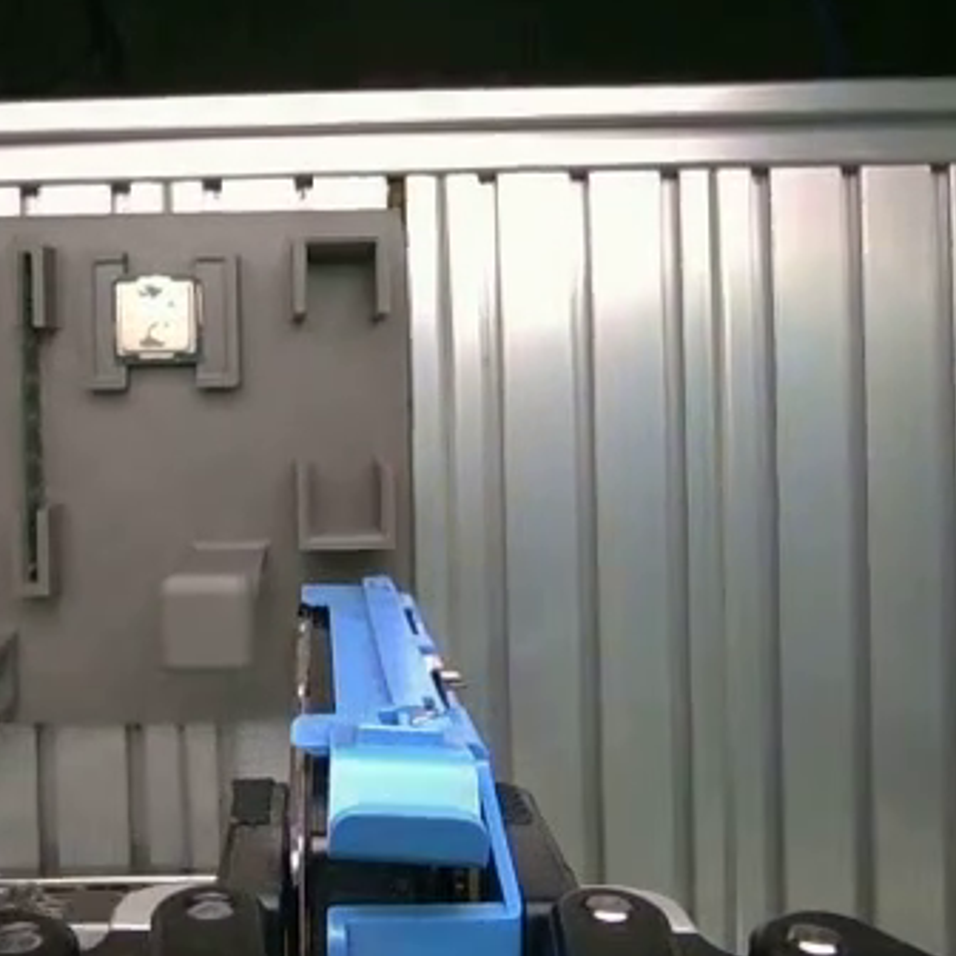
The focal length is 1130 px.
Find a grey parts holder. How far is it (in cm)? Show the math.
Position in the image: (163, 396)
Endpoints: (162, 218), (173, 718)
Size in the image = sqrt((173 - 162)**2 + (718 - 218)**2) = 500 px
Actual size ~ 21.5 cm
Distance from the camera = focal length * actual size / size in the image = 1130 * 21.5 / 500 = 48.6 cm
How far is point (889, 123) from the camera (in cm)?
49.2
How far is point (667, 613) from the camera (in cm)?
49.0
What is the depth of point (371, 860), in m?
0.13
